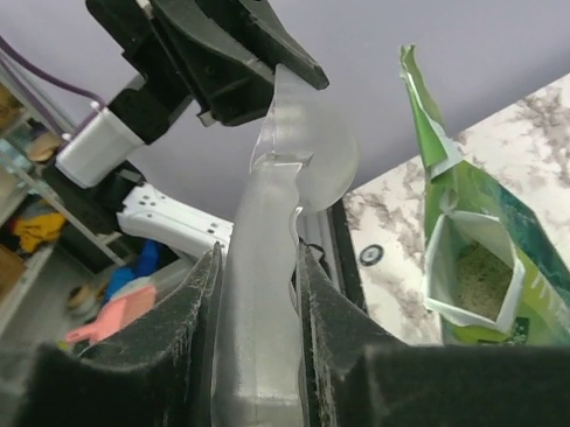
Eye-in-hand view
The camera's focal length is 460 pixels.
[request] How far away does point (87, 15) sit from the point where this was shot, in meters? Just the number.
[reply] 0.681
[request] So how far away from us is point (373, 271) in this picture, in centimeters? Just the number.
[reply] 67.4
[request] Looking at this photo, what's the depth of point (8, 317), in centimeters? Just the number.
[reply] 210.0
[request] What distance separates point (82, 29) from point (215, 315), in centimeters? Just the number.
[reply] 72.3
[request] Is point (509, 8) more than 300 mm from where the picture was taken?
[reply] Yep
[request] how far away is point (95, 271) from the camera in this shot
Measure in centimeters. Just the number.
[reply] 308.9
